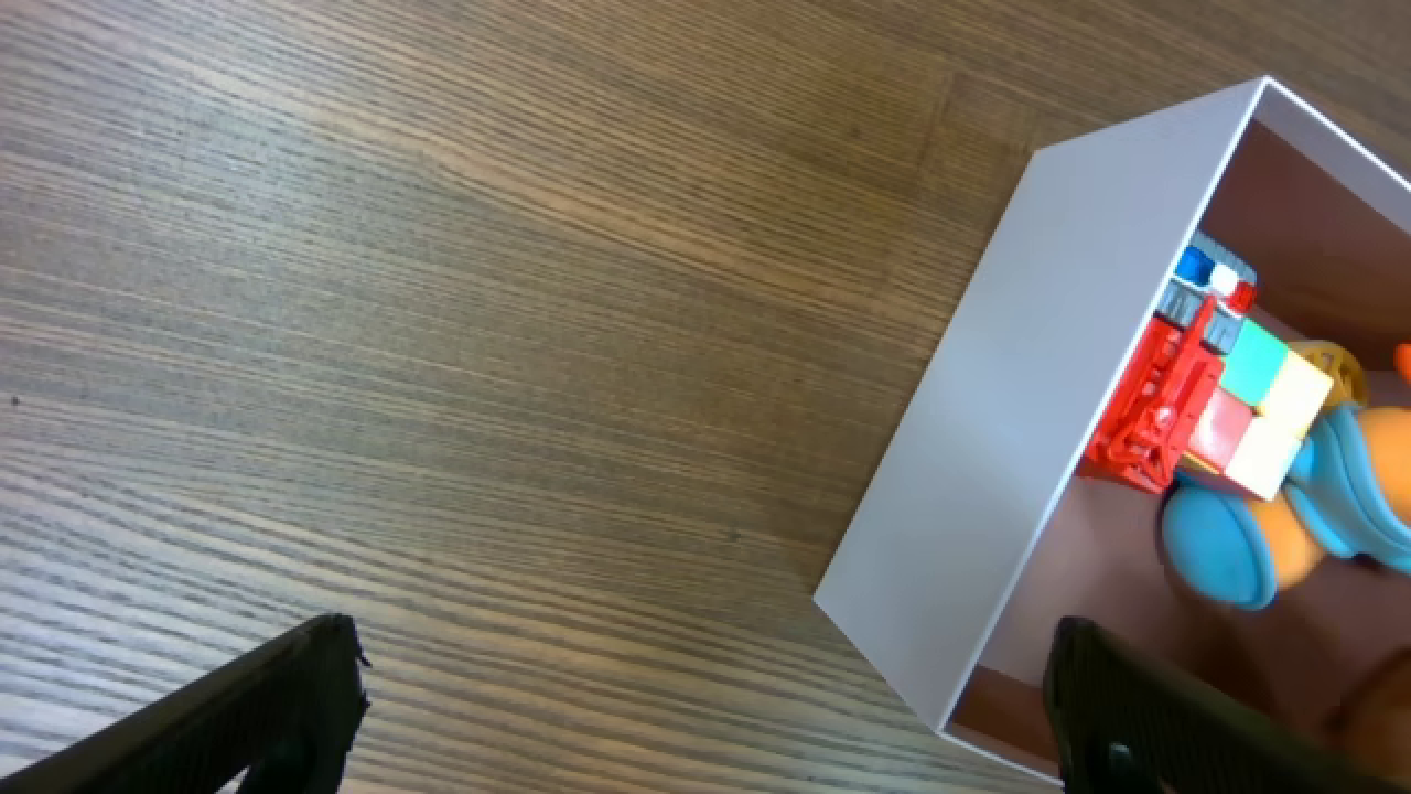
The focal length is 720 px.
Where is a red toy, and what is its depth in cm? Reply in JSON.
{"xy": [1169, 382], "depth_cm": 20.8}
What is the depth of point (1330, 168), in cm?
19.7
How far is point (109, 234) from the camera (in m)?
0.211
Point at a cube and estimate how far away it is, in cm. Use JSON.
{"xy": [1290, 406], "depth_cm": 24.3}
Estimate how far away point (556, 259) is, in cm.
23.8
